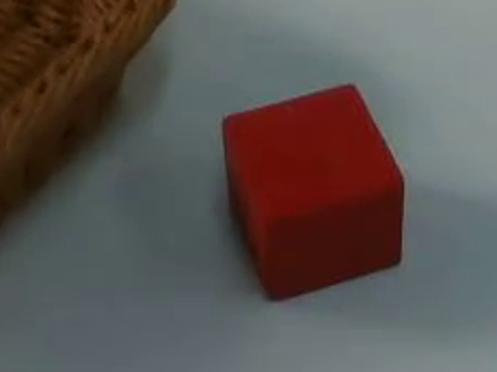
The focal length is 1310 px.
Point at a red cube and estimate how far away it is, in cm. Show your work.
Location: (312, 167)
Opposite edges: (289, 101), (345, 279)
Apparent size = √((345 − 289)² + (279 − 101)²) = 187 px
True size ≈ 6.5 cm
Distance = focal length × true size ÷ apparent size = 1310 × 6.5 ÷ 187 = 45.5 cm
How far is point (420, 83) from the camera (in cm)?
53.5
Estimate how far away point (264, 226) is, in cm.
42.9
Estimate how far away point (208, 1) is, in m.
0.57
